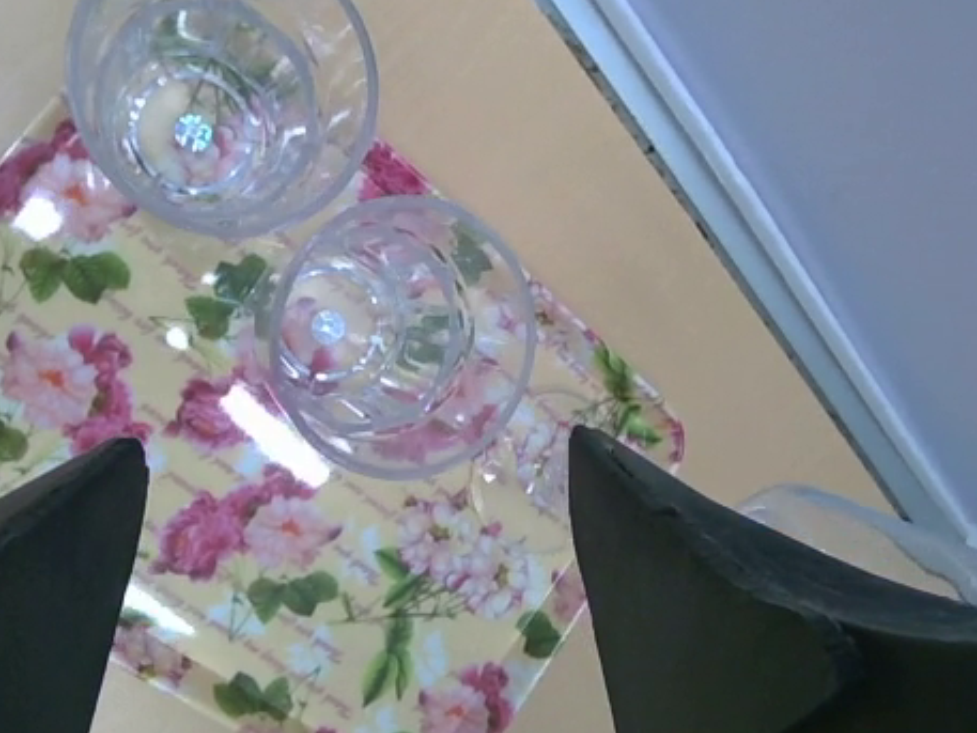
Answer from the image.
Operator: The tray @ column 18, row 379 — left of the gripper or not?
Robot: yes
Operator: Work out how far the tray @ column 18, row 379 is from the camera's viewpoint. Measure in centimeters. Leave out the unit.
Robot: 29.7
